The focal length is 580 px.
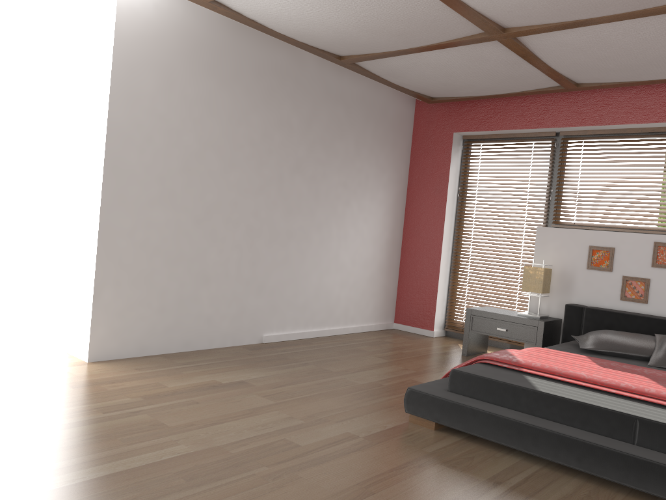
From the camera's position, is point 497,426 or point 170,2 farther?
point 170,2

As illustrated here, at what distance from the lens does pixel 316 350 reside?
15.5 ft

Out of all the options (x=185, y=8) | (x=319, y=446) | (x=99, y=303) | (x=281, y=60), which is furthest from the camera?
(x=281, y=60)

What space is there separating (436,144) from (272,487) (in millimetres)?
4502

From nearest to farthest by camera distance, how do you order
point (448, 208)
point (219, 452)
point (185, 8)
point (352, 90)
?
1. point (219, 452)
2. point (185, 8)
3. point (352, 90)
4. point (448, 208)

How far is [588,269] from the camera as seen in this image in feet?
15.9

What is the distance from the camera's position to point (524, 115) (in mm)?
5386

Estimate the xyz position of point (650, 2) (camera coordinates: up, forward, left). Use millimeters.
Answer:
(1321, 3087, -1701)

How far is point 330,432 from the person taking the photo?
9.32 ft

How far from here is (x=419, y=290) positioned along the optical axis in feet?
19.9

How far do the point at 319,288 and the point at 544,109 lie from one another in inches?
103

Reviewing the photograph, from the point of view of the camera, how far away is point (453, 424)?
2.92m

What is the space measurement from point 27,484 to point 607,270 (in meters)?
4.36

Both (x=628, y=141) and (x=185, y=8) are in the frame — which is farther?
(x=628, y=141)

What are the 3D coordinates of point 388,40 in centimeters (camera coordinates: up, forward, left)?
(145, 399, -38)

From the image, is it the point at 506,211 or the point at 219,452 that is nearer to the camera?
the point at 219,452

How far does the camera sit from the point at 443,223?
5910 millimetres

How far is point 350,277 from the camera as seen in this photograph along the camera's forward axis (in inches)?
222

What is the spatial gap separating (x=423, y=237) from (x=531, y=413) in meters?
3.38

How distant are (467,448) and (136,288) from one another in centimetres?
239

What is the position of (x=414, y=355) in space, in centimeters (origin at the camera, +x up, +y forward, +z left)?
(-90, 493, -70)

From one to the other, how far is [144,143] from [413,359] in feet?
8.72

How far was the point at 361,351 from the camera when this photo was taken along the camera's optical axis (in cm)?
488
